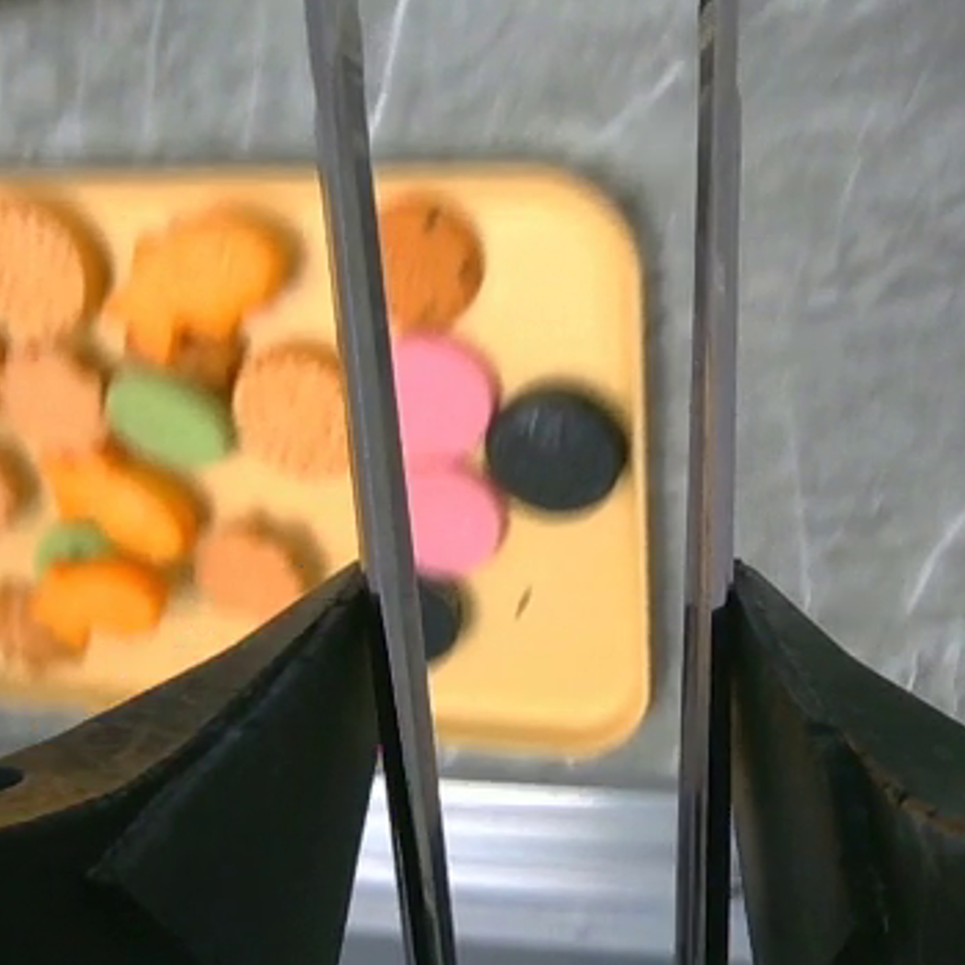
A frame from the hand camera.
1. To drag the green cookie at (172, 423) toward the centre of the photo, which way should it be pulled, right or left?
Right
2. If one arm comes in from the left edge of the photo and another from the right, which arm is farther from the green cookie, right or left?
Right
